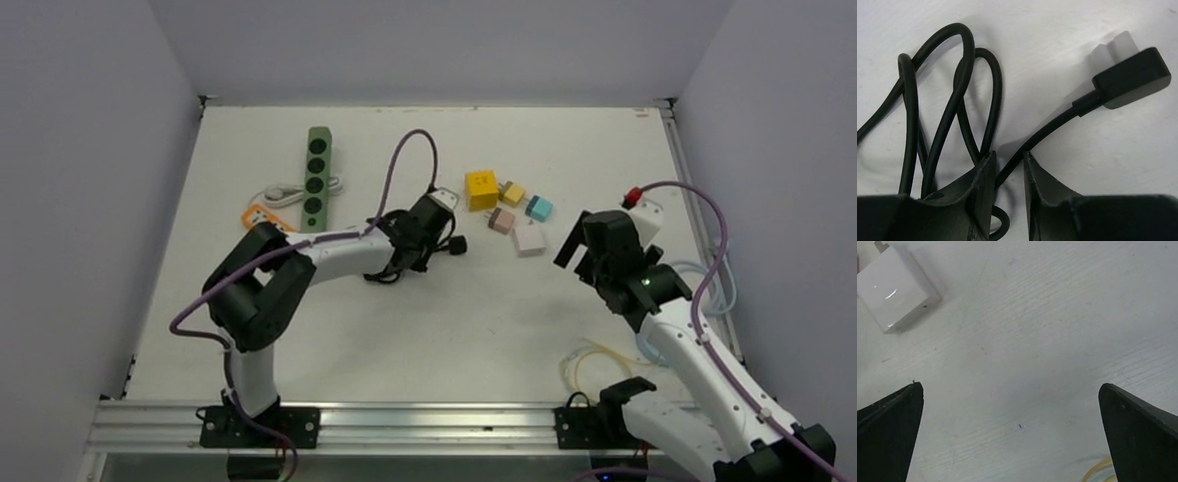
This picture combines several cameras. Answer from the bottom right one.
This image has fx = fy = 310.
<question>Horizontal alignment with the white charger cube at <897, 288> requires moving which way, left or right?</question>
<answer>left</answer>
